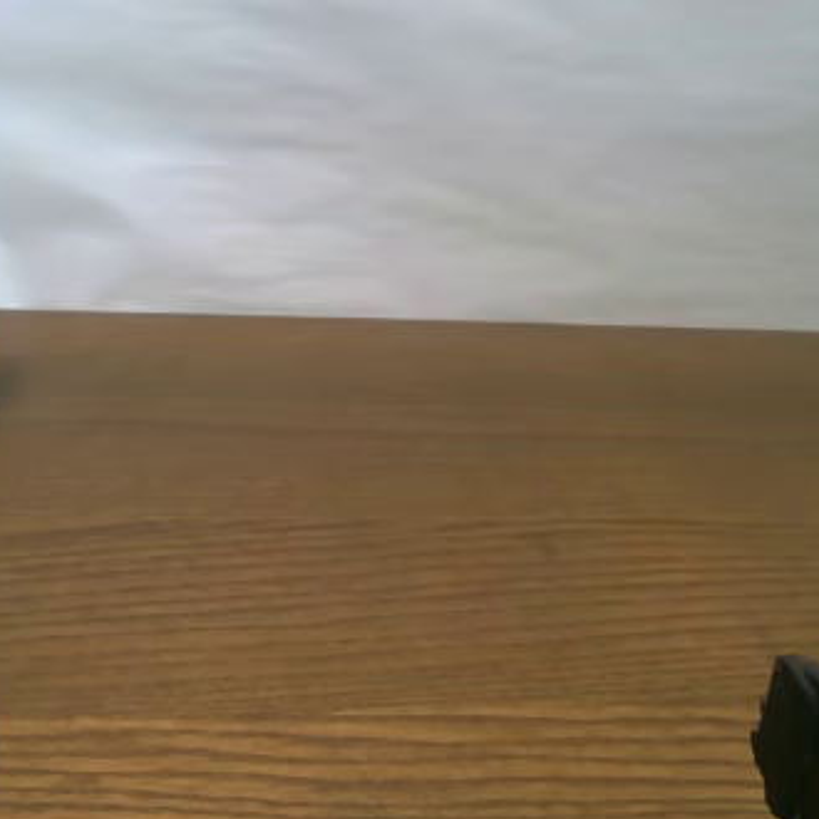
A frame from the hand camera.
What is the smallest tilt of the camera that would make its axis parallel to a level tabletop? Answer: about 29 deg
